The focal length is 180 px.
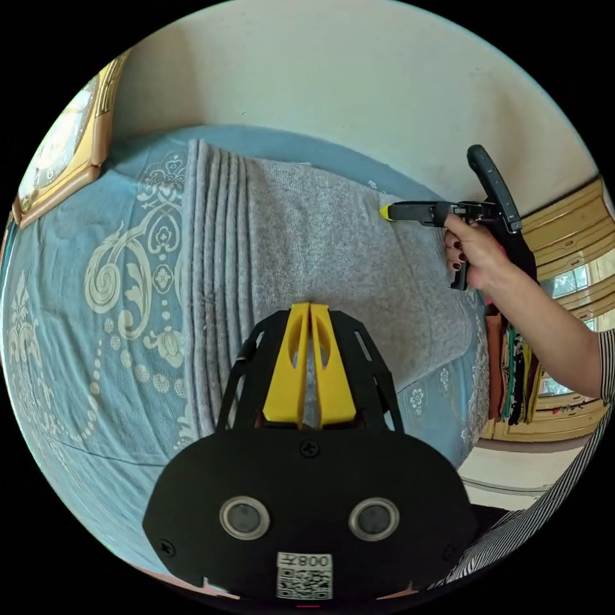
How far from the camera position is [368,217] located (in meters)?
0.32

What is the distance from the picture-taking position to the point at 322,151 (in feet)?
1.19

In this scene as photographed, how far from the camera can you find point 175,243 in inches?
8.27

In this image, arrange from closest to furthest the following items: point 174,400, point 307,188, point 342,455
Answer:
point 342,455, point 174,400, point 307,188

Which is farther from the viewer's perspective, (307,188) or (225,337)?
(307,188)

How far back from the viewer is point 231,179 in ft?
0.64

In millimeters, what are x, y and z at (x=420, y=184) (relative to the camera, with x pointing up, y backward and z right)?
(583, -596, 508)

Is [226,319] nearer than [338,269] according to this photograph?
Yes

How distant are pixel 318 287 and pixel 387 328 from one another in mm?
142

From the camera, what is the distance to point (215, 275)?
0.604ft

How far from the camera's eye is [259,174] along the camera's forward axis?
0.23 m

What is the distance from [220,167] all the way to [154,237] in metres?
0.14

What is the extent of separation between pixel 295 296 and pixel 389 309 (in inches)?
6.87

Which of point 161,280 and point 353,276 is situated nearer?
point 161,280

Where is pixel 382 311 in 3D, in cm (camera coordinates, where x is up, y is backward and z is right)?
(0.1, -29.2, 12.6)

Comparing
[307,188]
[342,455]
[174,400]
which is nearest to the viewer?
[342,455]

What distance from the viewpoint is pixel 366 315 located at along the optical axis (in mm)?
275

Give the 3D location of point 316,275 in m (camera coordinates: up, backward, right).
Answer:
(0.053, -0.254, 0.011)

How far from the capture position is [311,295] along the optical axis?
0.797 feet

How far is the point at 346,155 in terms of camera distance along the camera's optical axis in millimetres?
399

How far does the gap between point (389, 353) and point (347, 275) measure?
0.482 ft

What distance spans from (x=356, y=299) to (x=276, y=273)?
129 millimetres

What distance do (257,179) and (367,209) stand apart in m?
0.23
